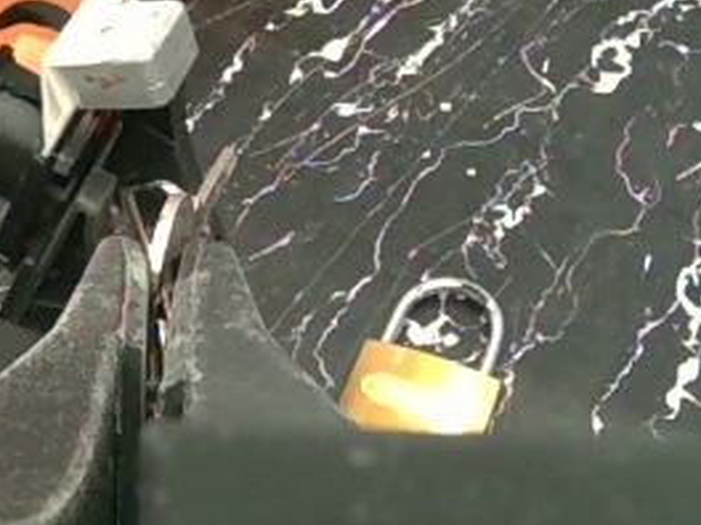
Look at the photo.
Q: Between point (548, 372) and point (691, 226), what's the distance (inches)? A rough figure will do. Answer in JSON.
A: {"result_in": 4}
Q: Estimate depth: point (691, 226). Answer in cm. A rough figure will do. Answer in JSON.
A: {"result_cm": 61}
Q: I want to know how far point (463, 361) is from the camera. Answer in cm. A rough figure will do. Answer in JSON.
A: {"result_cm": 57}
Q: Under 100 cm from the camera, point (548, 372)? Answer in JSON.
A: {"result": true}
